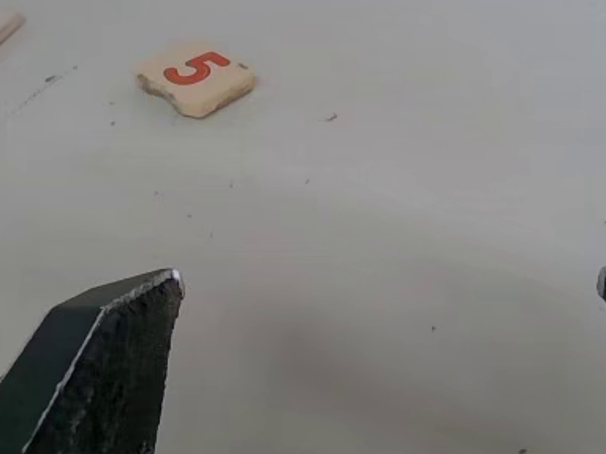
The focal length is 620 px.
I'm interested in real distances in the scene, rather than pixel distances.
The distance from the point at (418, 416) to the point at (345, 446) is 1.6 cm.
Checking the point at (301, 113) against the point at (109, 315), the one with less depth is the point at (109, 315).
The z-distance from the camera to the point at (418, 416) is 12.0 cm.
Relative to the camera, the point at (421, 323) sits at a depth of 13.6 cm.
The z-distance from the camera to the point at (211, 92) is 19.4 cm.
Between the point at (196, 136) and the point at (345, 446), the lens is nearest to the point at (345, 446).
